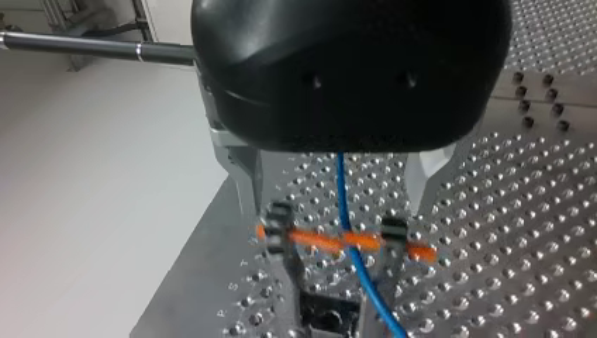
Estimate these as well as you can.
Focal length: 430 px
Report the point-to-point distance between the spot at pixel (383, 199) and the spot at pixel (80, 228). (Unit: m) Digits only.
1.21
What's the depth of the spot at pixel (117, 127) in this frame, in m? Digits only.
1.68
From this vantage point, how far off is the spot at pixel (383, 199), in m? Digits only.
0.34
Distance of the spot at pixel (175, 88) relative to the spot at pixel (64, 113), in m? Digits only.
0.46
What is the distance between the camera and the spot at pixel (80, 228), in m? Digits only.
1.29
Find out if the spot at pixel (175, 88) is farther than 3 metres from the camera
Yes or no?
no
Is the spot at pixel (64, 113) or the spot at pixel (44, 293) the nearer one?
spot at pixel (44, 293)
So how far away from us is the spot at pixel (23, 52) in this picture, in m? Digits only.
2.22
